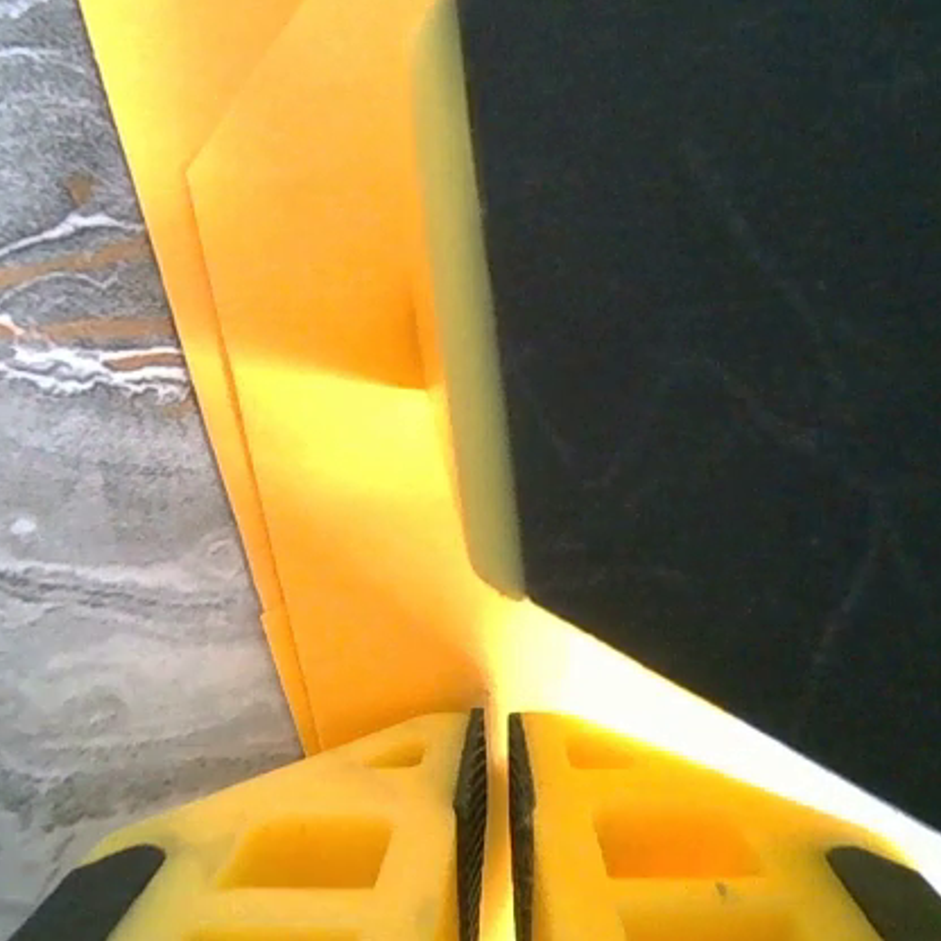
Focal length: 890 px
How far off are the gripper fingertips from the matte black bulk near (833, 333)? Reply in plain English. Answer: Distance from the fingertips to the matte black bulk near (833, 333): 69 millimetres.
